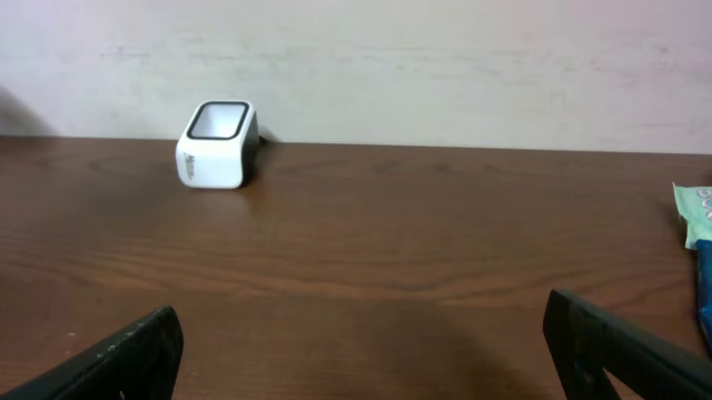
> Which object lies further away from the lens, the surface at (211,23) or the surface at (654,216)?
The surface at (211,23) is the more distant one.
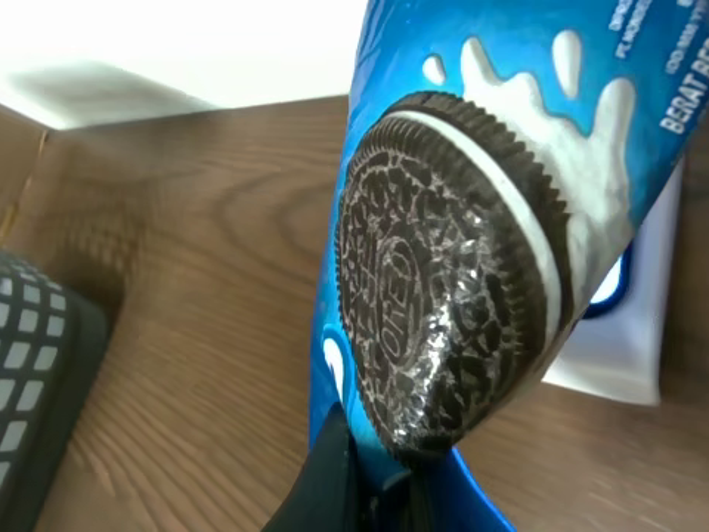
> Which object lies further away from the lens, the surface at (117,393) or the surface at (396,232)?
The surface at (117,393) is the more distant one.
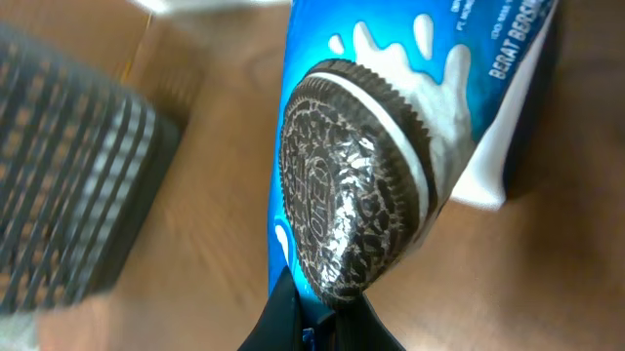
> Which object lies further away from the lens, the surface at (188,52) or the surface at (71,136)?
The surface at (188,52) is the more distant one.
